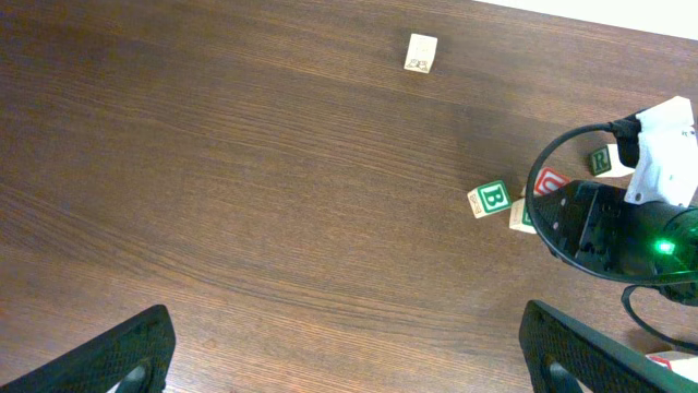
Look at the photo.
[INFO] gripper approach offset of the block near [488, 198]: 26.1 cm
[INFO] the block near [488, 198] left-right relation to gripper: Right
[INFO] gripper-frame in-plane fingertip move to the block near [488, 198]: Right 14.5 cm / down 9.1 cm
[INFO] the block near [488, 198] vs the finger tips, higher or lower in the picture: Higher
